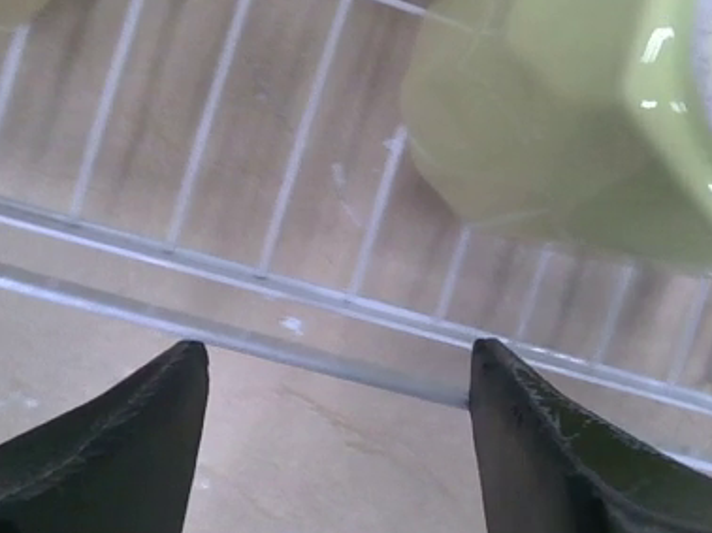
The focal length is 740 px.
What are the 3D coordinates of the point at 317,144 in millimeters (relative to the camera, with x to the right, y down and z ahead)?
(-13, -42, 248)

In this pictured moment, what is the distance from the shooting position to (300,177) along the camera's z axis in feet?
0.82

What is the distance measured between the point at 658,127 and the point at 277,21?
0.17 meters

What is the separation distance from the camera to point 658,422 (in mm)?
280

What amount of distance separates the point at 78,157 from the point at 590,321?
0.19 metres

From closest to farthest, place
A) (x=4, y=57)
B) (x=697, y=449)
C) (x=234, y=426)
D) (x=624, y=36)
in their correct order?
1. (x=624, y=36)
2. (x=4, y=57)
3. (x=234, y=426)
4. (x=697, y=449)

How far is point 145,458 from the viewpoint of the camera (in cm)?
10.7

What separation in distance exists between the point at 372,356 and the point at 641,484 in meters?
0.19

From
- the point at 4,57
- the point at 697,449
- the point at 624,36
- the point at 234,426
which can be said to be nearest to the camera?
the point at 624,36

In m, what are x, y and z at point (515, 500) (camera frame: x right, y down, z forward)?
(0.022, 0.033, 0.104)

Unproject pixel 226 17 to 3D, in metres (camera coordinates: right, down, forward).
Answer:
(-0.042, -0.081, 0.238)

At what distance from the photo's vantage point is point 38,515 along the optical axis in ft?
0.24

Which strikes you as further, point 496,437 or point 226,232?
point 226,232

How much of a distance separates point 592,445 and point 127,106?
19.6 centimetres

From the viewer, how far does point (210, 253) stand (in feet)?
0.82

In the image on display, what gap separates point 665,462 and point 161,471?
0.07 meters

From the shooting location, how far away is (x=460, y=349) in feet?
0.87

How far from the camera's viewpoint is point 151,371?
0.410ft

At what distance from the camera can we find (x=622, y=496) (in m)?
0.07

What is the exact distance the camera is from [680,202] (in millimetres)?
105

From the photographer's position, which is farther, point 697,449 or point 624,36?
point 697,449

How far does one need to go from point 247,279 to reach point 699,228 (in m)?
0.17

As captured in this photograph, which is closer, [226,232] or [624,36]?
[624,36]
